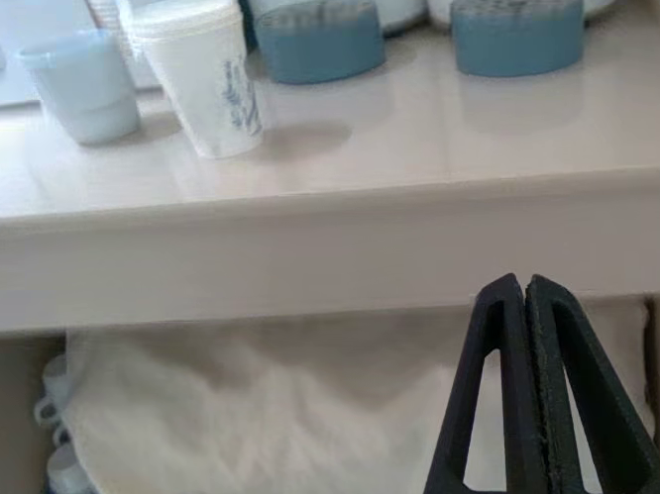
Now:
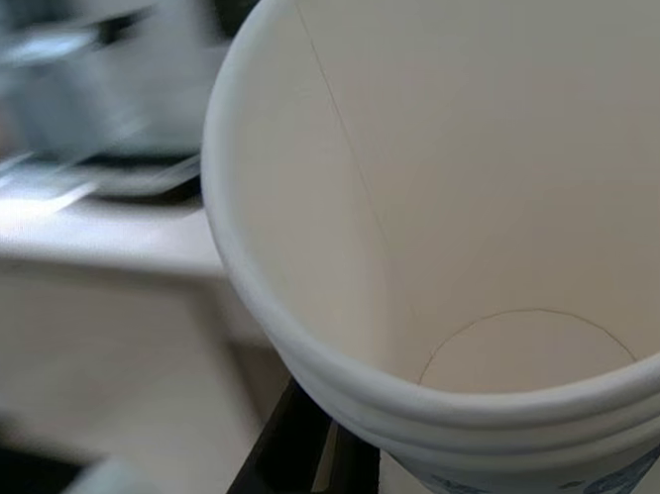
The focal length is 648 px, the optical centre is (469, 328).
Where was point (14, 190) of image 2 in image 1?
out of view
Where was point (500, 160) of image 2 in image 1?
out of view
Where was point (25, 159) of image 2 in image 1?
out of view
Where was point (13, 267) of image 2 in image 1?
out of view
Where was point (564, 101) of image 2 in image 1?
out of view
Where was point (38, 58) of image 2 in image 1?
out of view
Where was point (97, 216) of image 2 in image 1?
out of view
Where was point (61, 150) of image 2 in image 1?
out of view
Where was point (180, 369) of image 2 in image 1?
out of view
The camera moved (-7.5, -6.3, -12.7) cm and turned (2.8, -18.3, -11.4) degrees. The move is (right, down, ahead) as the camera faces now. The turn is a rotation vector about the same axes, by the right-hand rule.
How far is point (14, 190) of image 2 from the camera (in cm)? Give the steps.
In image 1: out of view, so can't triangulate
Depth: about 118.0 cm
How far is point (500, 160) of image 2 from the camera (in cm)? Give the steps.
In image 1: out of view, so can't triangulate
Depth: about 13.1 cm
